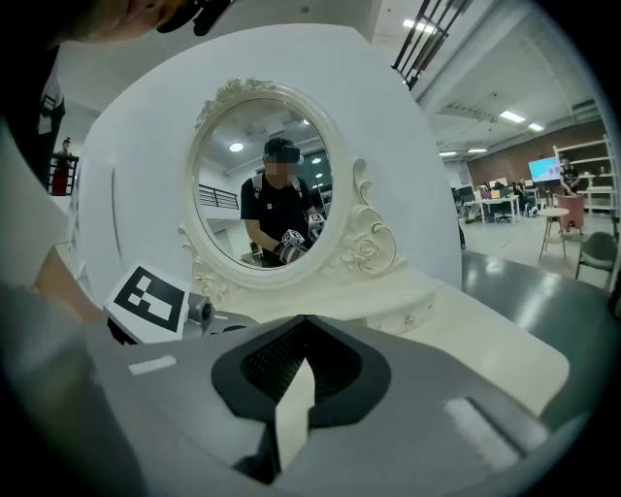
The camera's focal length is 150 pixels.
Q: What's the depth to the point at (377, 259), in cm? Answer in JSON.
A: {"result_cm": 36.4}
Q: What's the depth to the point at (341, 231), in cm? Answer in JSON.
A: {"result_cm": 36.1}
Q: What's the depth to the point at (378, 323), in cm? Answer in JSON.
A: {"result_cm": 27.1}
Q: What's the depth to the point at (223, 347), in cm? Answer in JSON.
A: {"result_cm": 5.5}
Q: What's the depth to the point at (348, 308), in cm? Answer in JSON.
A: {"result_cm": 29.5}
Q: What's the depth to the point at (345, 158), in cm? Answer in JSON.
A: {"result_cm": 33.5}
Q: Depth of the point at (364, 126) from the viewer, in cm? Answer in JSON.
A: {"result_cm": 35.0}
